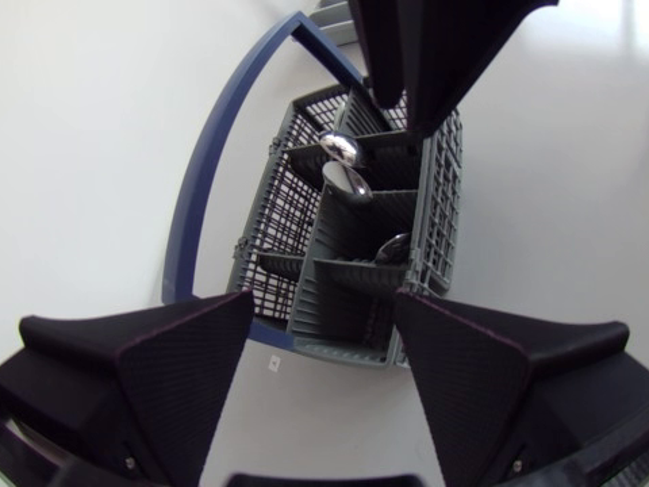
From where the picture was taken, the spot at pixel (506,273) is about 0.23 meters away.
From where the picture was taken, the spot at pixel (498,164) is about 0.26 meters away.
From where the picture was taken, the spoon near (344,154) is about 0.22 meters away.
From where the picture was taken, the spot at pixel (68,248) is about 0.42 meters away.
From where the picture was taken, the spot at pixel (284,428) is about 0.30 meters away.
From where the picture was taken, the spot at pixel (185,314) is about 0.06 meters away.
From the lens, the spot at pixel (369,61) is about 0.13 meters away.
